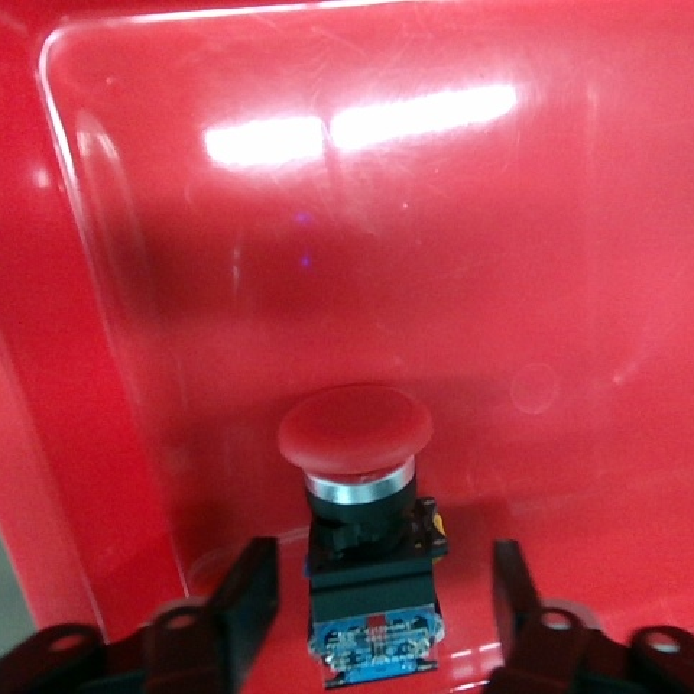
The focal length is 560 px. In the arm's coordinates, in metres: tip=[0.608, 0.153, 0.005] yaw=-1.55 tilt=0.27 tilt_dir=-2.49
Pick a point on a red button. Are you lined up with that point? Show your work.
Red button: pixel (372, 538)
Going straight down, the gripper lands at: (384, 565)
Gap right in the picture ≈ -0.004 m
Gap up in the picture ≈ 0.023 m
Picture right, in the arm's axes = (cos(yaw), sin(yaw)) = (cos(-1.55), sin(-1.55)) = (0.021, -1.000)
Picture up, in the arm's axes = (-sin(yaw), cos(yaw)) = (1.000, 0.021)
Move = gap right * picture right + gap up * picture up = -0.004 * (0.021, -1.000) + 0.023 * (1.000, 0.021) = (0.023, 0.004) m
New position = tip + move = (0.608, 0.153) + (0.023, 0.004) = (0.631, 0.157) m
Distance to move = sqrt(0.023^2 + 0.004^2) = 0.023 m
Lined up (within 0.02 m)? 0.023 >= 0.02, so no
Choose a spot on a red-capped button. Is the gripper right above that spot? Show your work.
Red-capped button: pixel (363, 493)
Going straight down, the gripper lands at: (384, 565)
Gap right in the picture ≈ -0.005 m
Gap up in the picture ≈ 0.037 m
Picture right, in the arm's axes = (cos(yaw), sin(yaw)) = (cos(-1.55), sin(-1.55)) = (0.021, -1.000)
Picture up, in the arm's axes = (-sin(yaw), cos(yaw)) = (1.000, 0.021)
Move = gap right * picture right + gap up * picture up = -0.005 * (0.021, -1.000) + 0.037 * (1.000, 0.021) = (0.037, 0.006) m
New position = tip + move = (0.608, 0.153) + (0.037, 0.006) = (0.645, 0.159) m
Distance to move = sqrt(0.037^2 + 0.006^2) = 0.037 m
Lined up (within 0.02 m)? 0.037 >= 0.02, so no
